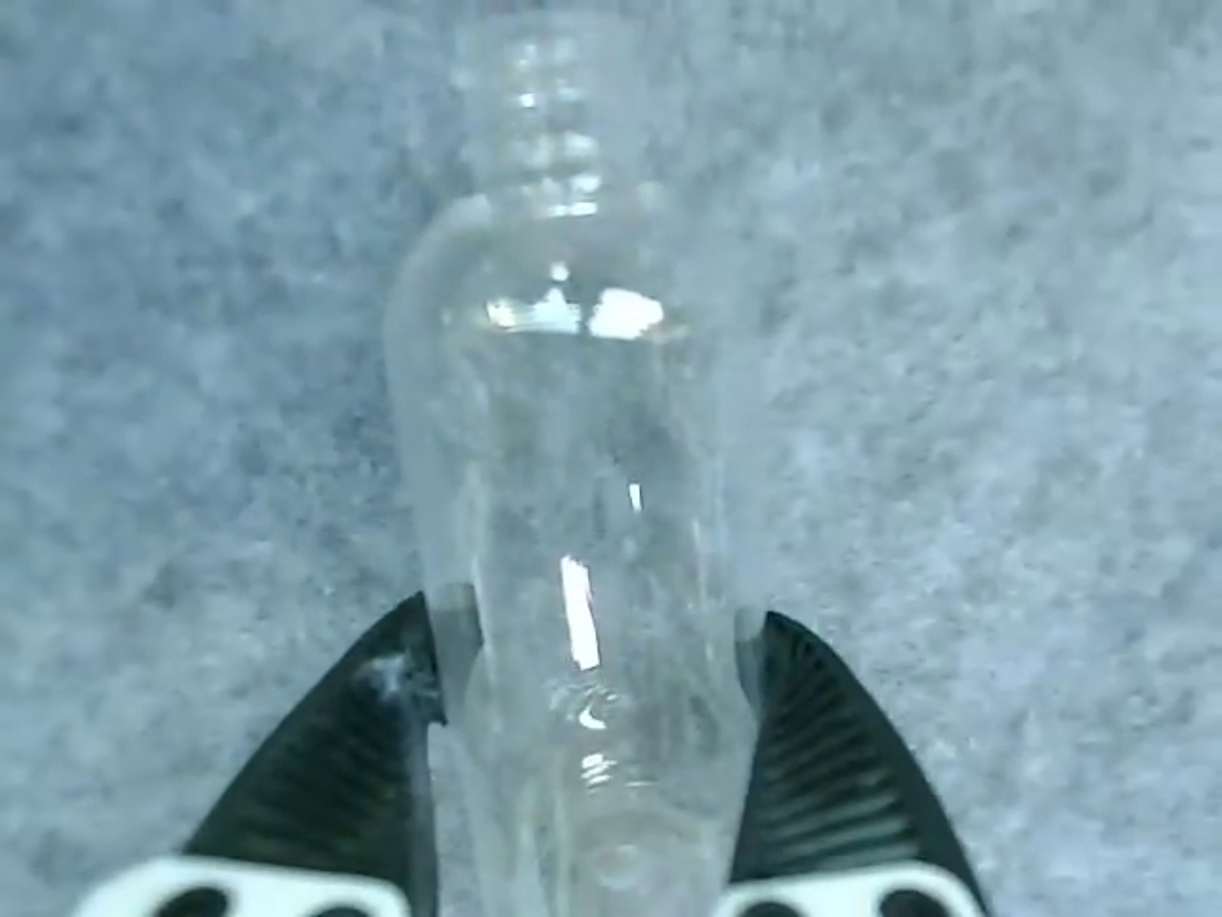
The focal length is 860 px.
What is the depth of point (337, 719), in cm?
9.3
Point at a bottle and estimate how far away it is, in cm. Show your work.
Location: (554, 405)
Endpoints: (405, 480), (723, 454)
Size in the image = √((723 − 405)² + (480 − 454)²) = 319 px
Real size ≈ 4.4 cm
Depth = focal length × real size / size in the image = 860 × 4.4 / 319 = 11.9 cm
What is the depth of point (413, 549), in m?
0.124
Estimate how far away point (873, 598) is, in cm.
12.8
